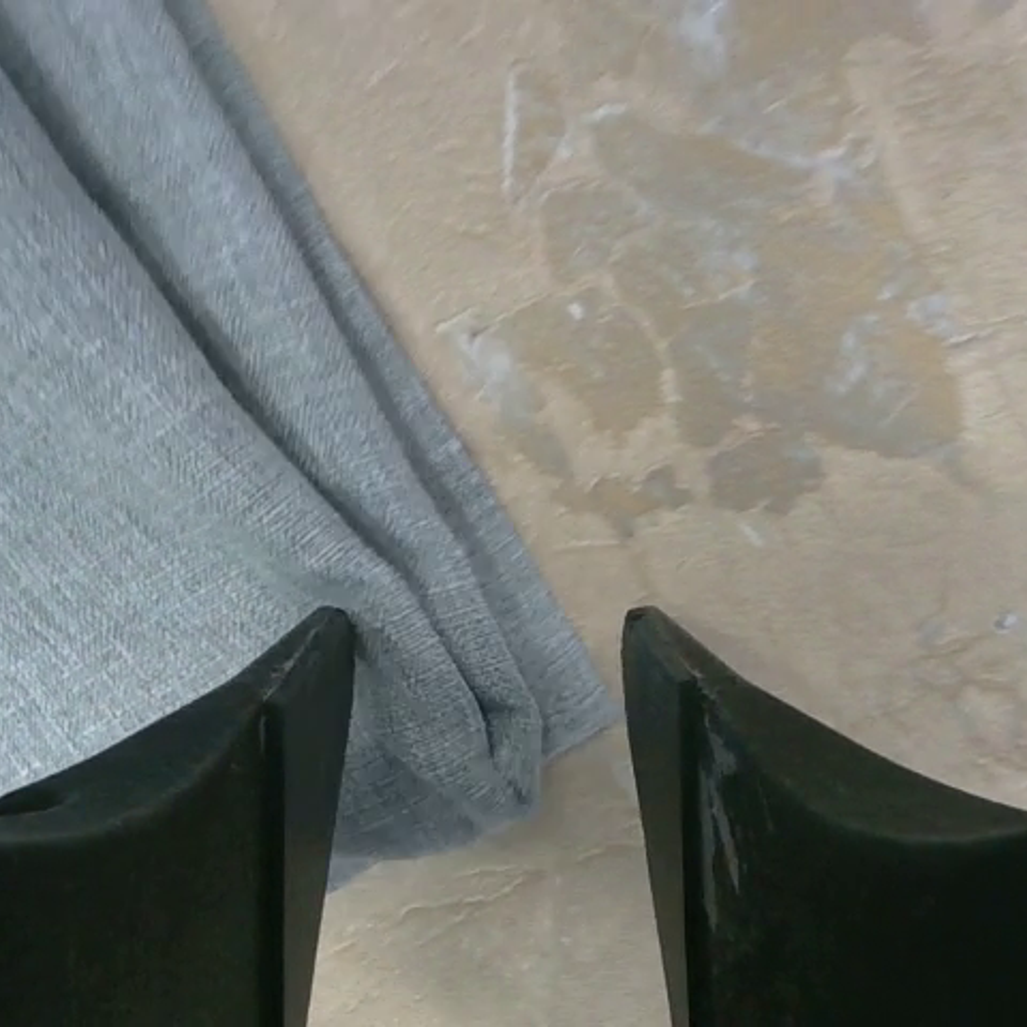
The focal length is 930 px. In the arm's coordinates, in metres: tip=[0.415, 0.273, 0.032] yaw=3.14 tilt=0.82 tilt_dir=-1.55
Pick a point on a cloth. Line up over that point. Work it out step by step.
Cloth: pixel (9, 433)
Going straight down, the gripper lands at: (489, 610)
Gap right in the image ≈ -0.082 m
Gap up in the image ≈ 0.031 m
Image right, in the arm's axes = (cos(yaw), sin(yaw)) = (cos(3.14), sin(3.14)) = (-1.000, 0.002)
Image up, in the arm's axes = (-sin(yaw), cos(yaw)) = (-0.002, -1.000)
Move = gap right · image right + gap up · image up = -0.082 · (-1.000, 0.002) + 0.031 · (-0.002, -1.000) = (0.082, -0.031) m
Target = tip + move = (0.415, 0.273) + (0.082, -0.031) = (0.497, 0.242) m
Distance to move = √(0.082² + (-0.031)²) = 0.088 m
Lined up before moving (within 0.02 m)? 0.088 ≥ 0.02, so no
